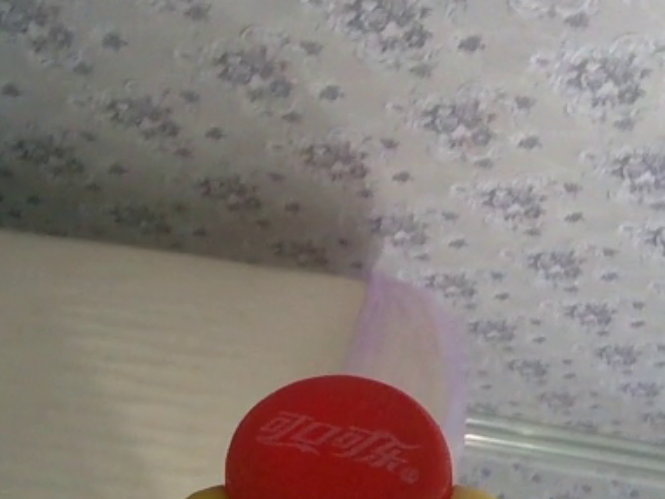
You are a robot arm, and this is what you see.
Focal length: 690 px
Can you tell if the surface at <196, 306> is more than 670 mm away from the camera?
No.
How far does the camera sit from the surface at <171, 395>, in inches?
Approximately 14.0 in.
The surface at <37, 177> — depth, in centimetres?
I'd estimate 50.4 cm.
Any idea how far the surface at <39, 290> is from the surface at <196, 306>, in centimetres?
approx 8.7 cm
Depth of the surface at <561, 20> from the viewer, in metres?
I'd estimate 0.364 m.
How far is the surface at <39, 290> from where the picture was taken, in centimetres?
38.0 cm, roughly.
